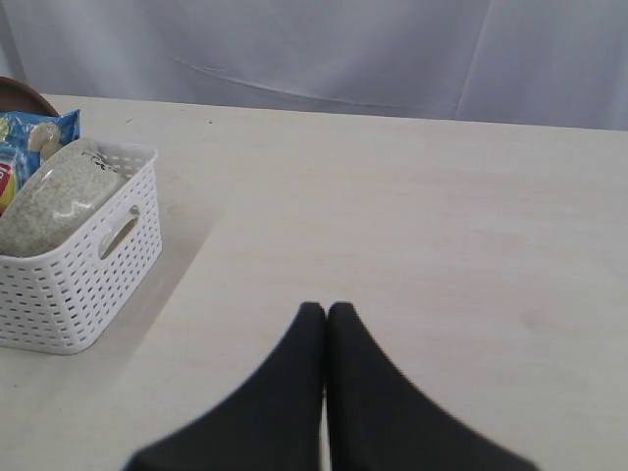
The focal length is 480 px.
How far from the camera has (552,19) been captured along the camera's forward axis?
0.80 metres

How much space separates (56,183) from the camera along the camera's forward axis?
1.022 feet

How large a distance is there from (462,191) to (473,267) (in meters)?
0.12

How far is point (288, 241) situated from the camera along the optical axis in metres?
0.44

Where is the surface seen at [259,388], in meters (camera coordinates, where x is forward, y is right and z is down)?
(0.077, -0.008, 0.027)

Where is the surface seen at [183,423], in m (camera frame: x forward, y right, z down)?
(0.292, -0.077, 0.124)

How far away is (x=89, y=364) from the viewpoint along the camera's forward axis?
32.7 centimetres

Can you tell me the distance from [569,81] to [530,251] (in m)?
0.56

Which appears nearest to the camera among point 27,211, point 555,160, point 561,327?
point 27,211

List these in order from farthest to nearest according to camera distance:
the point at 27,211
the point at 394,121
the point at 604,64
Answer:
the point at 604,64, the point at 394,121, the point at 27,211

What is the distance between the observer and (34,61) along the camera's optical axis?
3.167 feet

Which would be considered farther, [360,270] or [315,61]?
[315,61]

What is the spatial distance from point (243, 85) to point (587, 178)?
68.0 centimetres

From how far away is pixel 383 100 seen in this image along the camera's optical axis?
3.145ft

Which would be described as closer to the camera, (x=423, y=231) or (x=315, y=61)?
(x=423, y=231)

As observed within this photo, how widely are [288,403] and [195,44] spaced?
98.1 cm

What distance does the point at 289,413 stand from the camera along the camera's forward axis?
69 millimetres

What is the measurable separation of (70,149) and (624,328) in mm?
415

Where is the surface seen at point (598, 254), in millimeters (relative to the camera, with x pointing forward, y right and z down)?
(430, 251, 34)

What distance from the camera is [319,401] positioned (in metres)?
0.08

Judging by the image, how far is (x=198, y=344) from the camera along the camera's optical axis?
0.34 meters

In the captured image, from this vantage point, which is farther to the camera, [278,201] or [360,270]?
[278,201]

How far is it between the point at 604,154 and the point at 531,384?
38.7 cm
